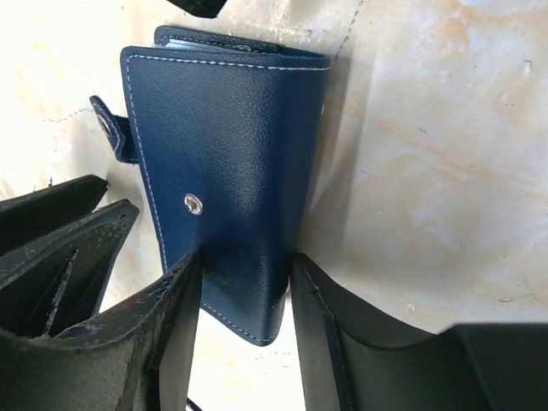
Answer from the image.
### How far must you still advance to be level with the card holder seen at (223, 92) in cm?
1.5 cm

### If I wanted my jaws lined up with the card holder seen at (223, 92), how far would I slide sideways in cm?
left 0.6 cm

